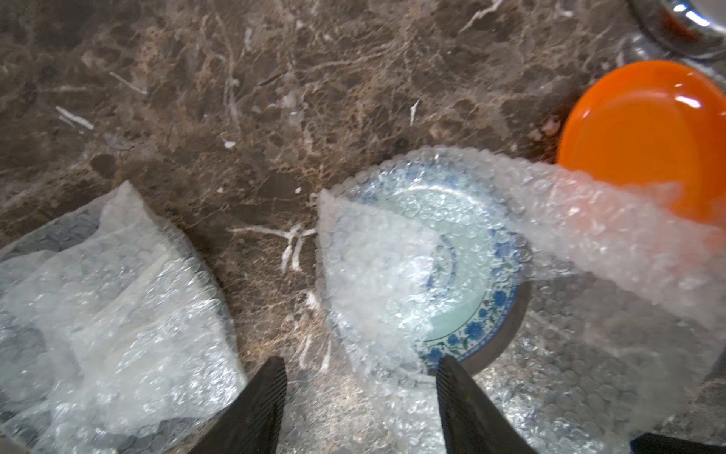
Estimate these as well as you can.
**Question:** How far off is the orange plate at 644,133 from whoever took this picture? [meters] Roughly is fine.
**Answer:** 0.20 meters

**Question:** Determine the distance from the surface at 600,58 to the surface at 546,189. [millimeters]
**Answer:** 148 millimeters

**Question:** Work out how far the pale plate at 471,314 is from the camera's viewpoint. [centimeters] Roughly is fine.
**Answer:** 19 centimeters

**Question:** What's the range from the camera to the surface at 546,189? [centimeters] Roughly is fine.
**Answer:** 14 centimeters

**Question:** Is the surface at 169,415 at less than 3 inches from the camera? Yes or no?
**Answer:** no

